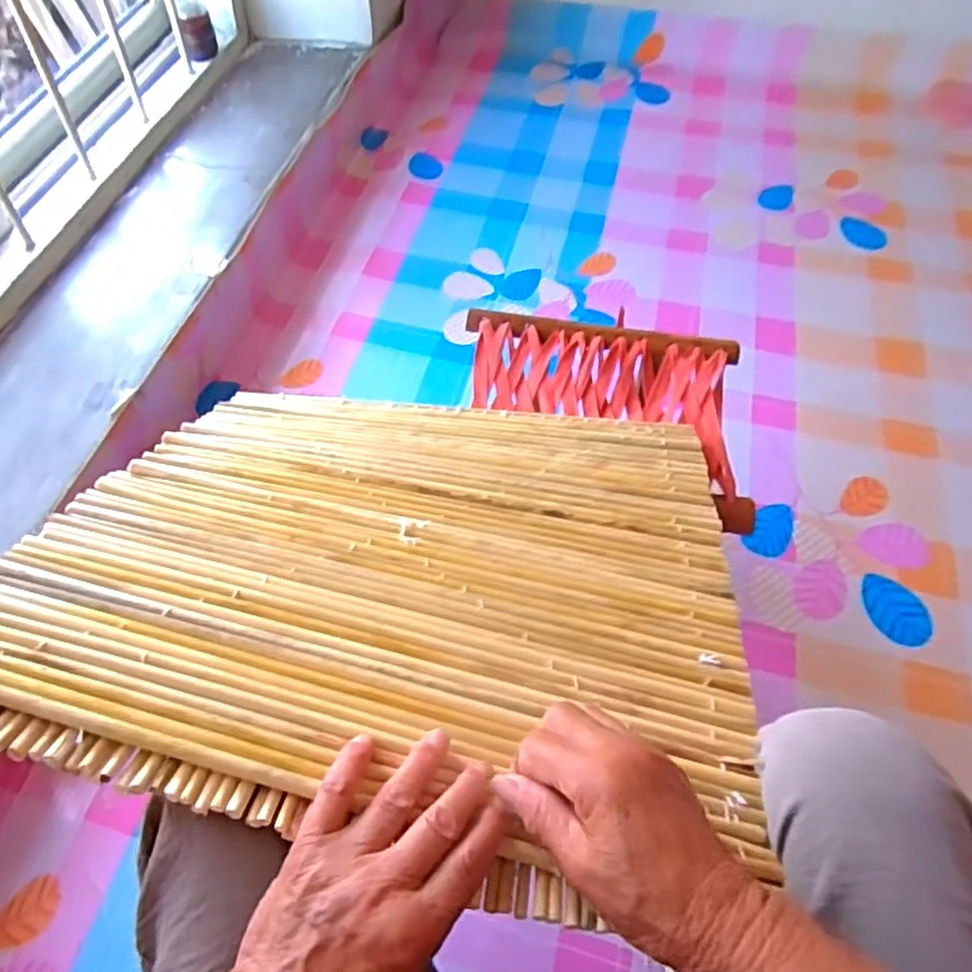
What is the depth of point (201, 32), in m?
1.09
